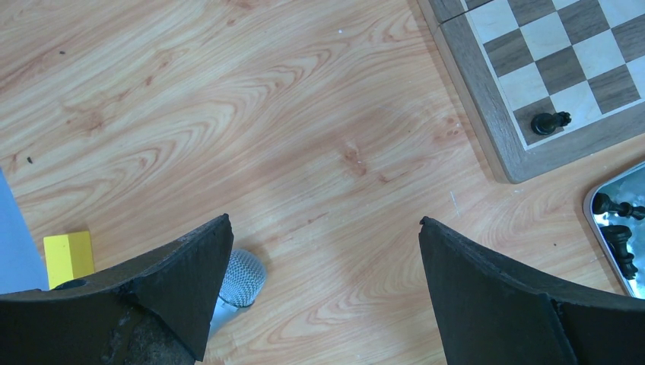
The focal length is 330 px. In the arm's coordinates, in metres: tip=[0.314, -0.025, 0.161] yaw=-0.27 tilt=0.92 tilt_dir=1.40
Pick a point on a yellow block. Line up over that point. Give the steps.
Yellow block: pixel (68, 247)
Spot straight below the gripper: (345, 209)
Gap right in the picture ≈ -0.251 m
Gap up in the picture ≈ -0.038 m
Picture right, in the arm's axes = (cos(yaw), sin(yaw)) = (cos(-0.27), sin(-0.27)) = (0.964, -0.267)
Picture up, in the arm's axes = (-sin(yaw), cos(yaw)) = (0.267, 0.964)
Move = gap right × picture right + gap up × picture up = -0.251 × (0.964, -0.267) + (-0.038) × (0.267, 0.964) = (-0.252, 0.030) m
Goal = tip + move = (0.314, -0.025) + (-0.252, 0.030) = (0.062, 0.005) m
Length of the move = √((-0.252)² + 0.030²) = 0.254 m
Lined up before the move (within 0.02 m)? 0.254 ≥ 0.02, so no
